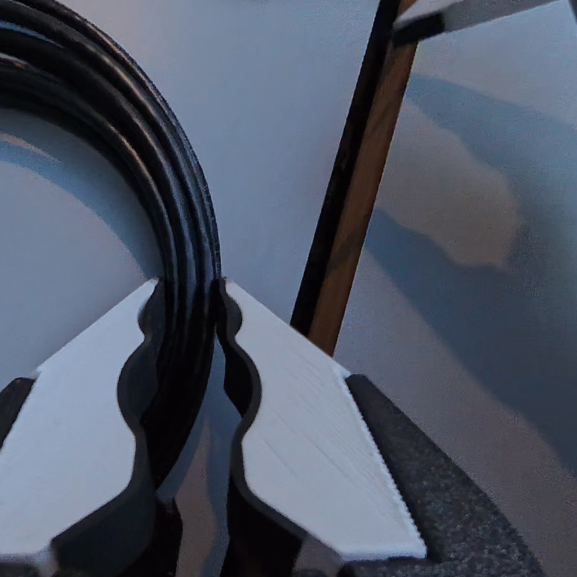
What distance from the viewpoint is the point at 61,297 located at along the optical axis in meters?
0.162

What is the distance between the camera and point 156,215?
15.5 cm

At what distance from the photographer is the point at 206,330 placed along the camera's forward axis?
152 millimetres

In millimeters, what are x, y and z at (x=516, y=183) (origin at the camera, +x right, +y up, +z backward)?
(94, 44, -231)

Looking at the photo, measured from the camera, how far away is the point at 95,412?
0.077m

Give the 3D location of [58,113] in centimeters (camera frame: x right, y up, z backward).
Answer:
(-8.6, 6.4, -16.4)

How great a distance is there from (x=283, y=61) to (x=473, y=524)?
0.603ft

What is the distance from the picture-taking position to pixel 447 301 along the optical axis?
215mm

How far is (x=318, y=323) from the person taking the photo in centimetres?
19.7

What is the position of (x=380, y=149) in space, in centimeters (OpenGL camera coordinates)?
(3.5, 5.7, -21.3)

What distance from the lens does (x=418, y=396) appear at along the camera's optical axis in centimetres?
20.5

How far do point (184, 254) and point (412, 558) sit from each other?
0.361 feet

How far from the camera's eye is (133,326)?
0.103m

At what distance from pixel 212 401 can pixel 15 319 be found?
0.267 ft

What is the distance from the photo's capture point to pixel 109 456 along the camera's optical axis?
0.229 feet
